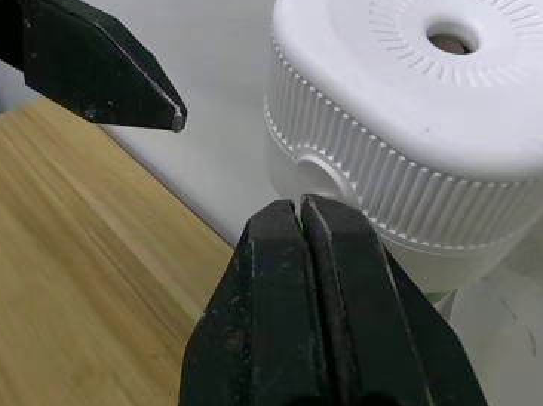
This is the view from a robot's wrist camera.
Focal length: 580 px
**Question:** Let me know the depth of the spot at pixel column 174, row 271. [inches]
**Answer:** 15.7 in or so.

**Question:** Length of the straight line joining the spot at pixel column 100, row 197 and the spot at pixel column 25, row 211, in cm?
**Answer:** Around 5.8 cm.

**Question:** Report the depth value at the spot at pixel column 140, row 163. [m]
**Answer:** Around 0.516 m.

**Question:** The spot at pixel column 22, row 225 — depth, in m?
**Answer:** 0.438 m.

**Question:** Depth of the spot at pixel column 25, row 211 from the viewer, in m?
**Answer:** 0.451 m, roughly.

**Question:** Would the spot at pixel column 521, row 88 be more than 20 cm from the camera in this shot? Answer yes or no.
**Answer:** no

